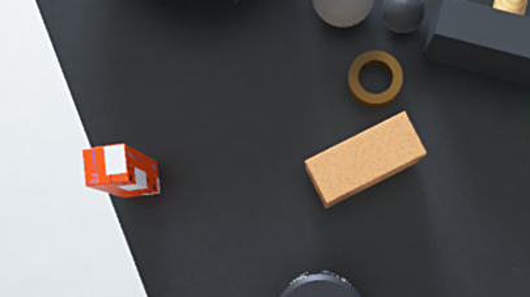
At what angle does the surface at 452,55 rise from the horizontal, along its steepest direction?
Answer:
90°
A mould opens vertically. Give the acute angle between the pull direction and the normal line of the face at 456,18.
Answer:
0°
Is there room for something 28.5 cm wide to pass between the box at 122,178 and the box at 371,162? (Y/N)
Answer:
N
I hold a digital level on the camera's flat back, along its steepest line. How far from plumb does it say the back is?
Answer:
81°
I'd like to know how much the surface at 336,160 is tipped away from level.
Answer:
0°
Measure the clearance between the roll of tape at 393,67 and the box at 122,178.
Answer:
19.1 cm
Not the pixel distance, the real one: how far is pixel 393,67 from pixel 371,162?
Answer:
10.8 cm
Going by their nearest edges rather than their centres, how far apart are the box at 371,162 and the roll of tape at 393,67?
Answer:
2.1 cm
